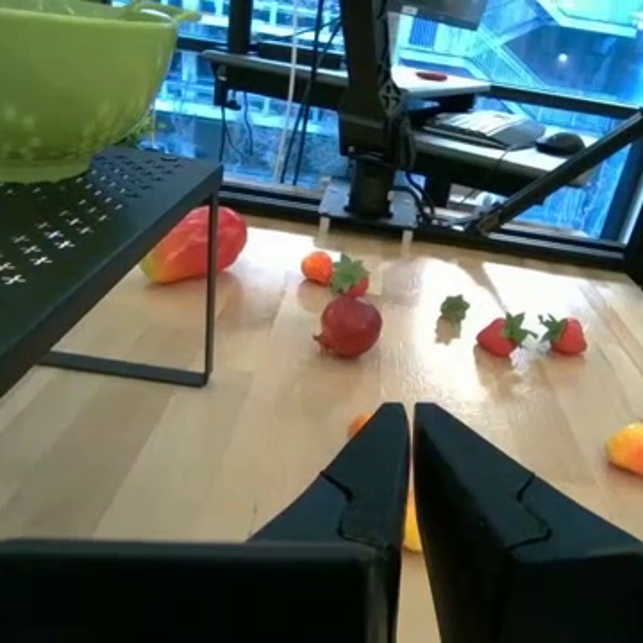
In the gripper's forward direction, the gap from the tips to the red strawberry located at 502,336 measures 36.6 centimetres.
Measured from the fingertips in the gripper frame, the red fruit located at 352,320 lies 1.0 centimetres left, 9.3 centimetres down and 32.8 centimetres forward.
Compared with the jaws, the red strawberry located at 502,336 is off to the right.
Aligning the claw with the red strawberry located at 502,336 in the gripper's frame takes 11.8 centimetres right and 12.0 centimetres down.
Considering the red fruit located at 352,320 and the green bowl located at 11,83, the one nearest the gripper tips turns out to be the green bowl.
